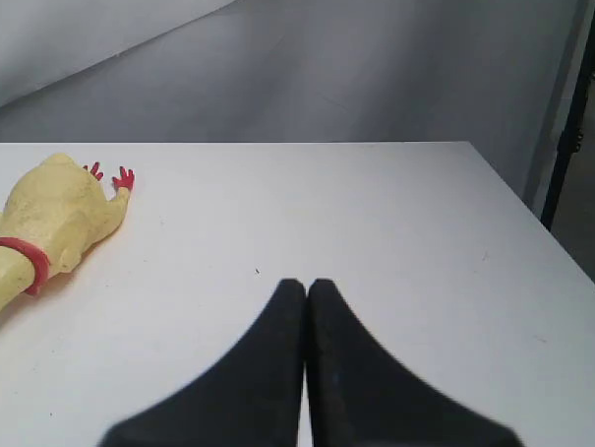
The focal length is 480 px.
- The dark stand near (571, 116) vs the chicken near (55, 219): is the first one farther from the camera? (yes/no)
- Yes
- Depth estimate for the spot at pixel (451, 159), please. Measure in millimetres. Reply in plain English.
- From the viewpoint of this photo, the spot at pixel (451, 159) is 633 mm away.
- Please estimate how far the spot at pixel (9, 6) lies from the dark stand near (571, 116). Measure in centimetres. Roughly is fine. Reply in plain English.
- The spot at pixel (9, 6) and the dark stand near (571, 116) are 95 cm apart.
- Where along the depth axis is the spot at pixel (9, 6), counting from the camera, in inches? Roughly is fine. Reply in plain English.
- Along the camera's viewing axis, the spot at pixel (9, 6) is 29 in out.
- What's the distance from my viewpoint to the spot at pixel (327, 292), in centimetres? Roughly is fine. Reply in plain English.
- The z-distance from the camera to the spot at pixel (327, 292) is 11 cm.
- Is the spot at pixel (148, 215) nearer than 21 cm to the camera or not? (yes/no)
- No
